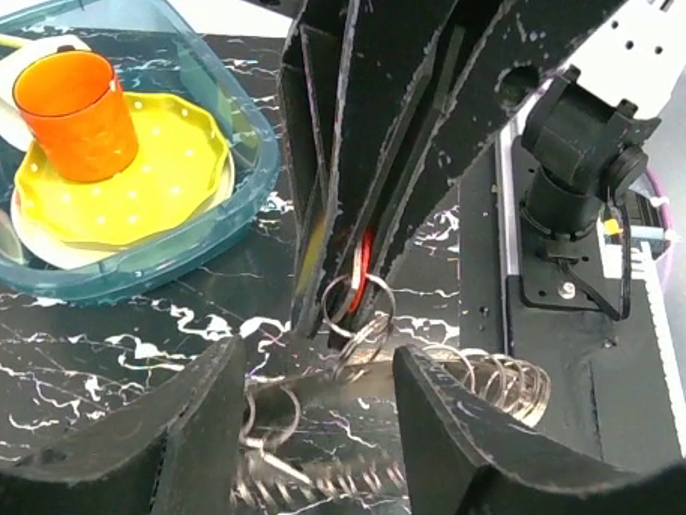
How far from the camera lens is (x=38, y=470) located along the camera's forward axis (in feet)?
0.216

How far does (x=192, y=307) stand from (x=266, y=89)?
283 millimetres

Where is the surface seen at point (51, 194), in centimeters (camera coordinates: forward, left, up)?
(53.8, 27.1, 5.9)

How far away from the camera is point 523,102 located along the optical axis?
119mm

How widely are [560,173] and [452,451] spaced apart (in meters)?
0.409

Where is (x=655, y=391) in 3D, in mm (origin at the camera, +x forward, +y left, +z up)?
(450, -241, -103)

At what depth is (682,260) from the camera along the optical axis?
1.724 feet

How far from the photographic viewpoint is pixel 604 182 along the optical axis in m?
0.440

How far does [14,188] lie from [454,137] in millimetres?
570

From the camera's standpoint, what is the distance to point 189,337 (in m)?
0.479

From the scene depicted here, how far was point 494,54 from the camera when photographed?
0.364ft

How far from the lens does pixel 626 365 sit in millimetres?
463

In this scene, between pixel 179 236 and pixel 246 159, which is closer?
pixel 179 236

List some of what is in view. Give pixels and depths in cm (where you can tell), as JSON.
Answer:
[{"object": "orange cup", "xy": [75, 111]}, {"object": "teal tray", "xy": [249, 164]}, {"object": "yellow plate", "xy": [170, 179], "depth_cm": 55.0}]

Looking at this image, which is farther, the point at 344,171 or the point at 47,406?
the point at 47,406

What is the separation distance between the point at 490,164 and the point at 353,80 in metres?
0.511

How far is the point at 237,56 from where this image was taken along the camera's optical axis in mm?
689

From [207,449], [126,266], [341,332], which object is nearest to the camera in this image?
[207,449]
